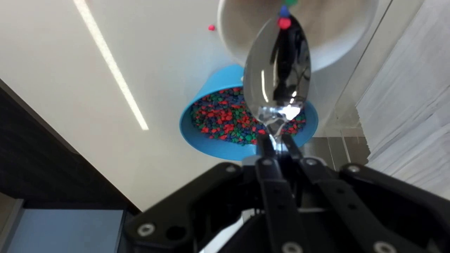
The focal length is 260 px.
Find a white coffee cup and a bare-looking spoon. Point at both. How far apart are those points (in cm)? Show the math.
White coffee cup: pixel (335, 20), depth ≈ 17.0 cm
Bare-looking spoon: pixel (277, 71), depth ≈ 14.9 cm
Offset in the image plane ≈ 5.7 cm
Depth offset = 17.0 - 14.9 = 2.1 cm
Distance = √(offset in the image plane² + depth offset²) = √(5.7² + 2.1²) = 6.1 cm
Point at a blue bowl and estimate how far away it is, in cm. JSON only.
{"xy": [224, 80], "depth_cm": 28.3}
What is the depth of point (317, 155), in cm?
45.0
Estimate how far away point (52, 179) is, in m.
3.10
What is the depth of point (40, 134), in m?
2.38
